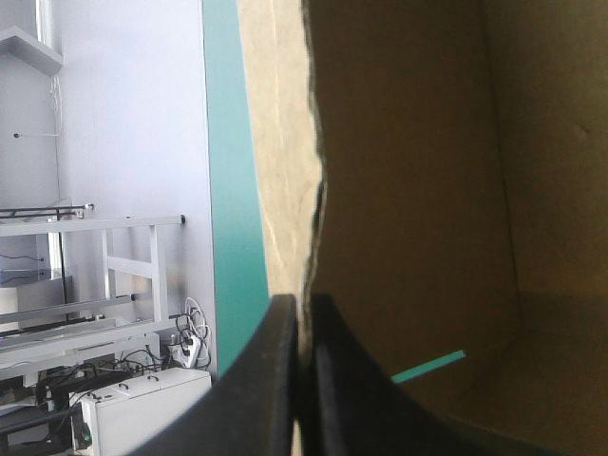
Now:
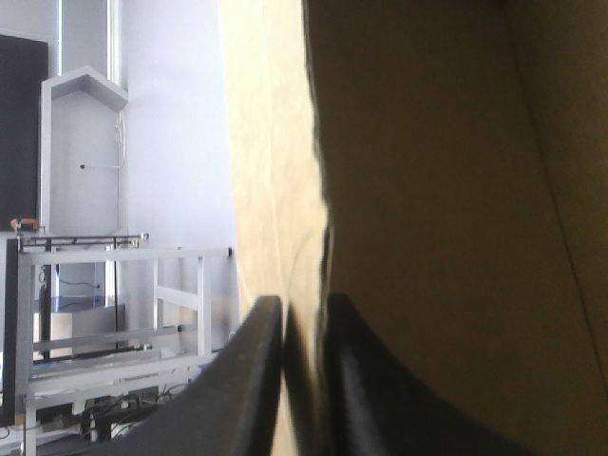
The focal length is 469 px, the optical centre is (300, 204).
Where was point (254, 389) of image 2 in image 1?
on the gripper
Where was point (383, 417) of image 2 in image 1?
on the gripper
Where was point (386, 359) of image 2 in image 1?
on the gripper
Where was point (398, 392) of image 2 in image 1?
on the gripper
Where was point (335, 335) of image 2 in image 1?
on the gripper
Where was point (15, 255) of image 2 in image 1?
out of view
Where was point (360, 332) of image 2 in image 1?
on the gripper
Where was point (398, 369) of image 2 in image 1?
on the gripper
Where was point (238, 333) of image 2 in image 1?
on the gripper
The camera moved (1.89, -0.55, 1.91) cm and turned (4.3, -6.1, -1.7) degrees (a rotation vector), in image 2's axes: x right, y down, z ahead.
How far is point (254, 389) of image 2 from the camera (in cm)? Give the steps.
Same point in image 1: it moves with the camera, so can't triangulate
Estimated depth ~ 7.6 cm
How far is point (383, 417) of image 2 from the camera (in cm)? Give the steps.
Same point in image 1: it moves with the camera, so can't triangulate
Estimated depth ~ 6.7 cm
